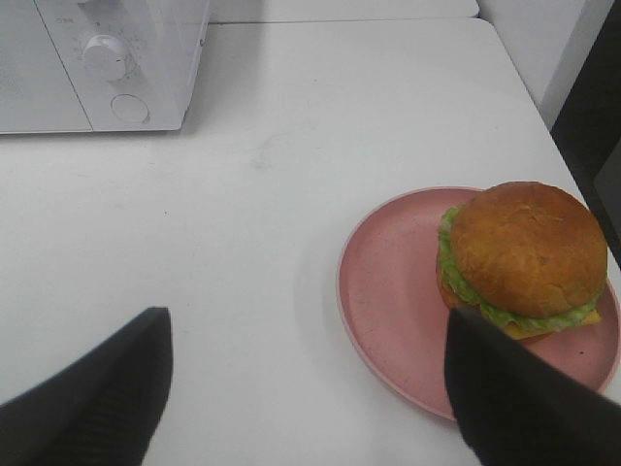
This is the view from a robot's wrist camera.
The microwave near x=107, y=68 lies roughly 39.7 centimetres from the fingertips.
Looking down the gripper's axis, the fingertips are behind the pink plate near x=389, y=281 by 25.1 centimetres.
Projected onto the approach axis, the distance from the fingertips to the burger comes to 17.8 centimetres.
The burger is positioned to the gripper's right.
